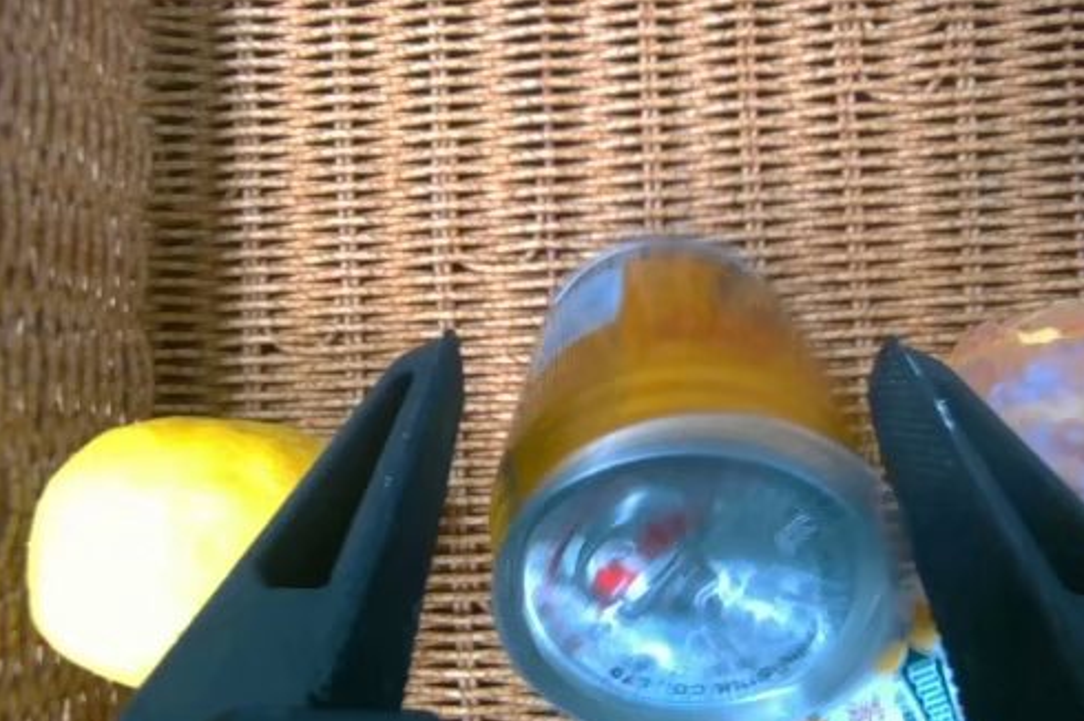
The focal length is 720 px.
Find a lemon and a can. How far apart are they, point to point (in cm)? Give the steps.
Lemon: at (160, 500), depth ≈ 14.7 cm
Can: at (695, 600), depth ≈ 11.2 cm
Difference in the image plane ≈ 10.6 cm
Depth difference = 14.7 − 11.2 = 3.5 cm
Straight-line distance = √(difference in the image plane² + depth difference²) = √(10.6² + 3.5²) = 11.2 cm
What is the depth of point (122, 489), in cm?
14.8
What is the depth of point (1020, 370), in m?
0.149
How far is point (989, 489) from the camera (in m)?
0.096
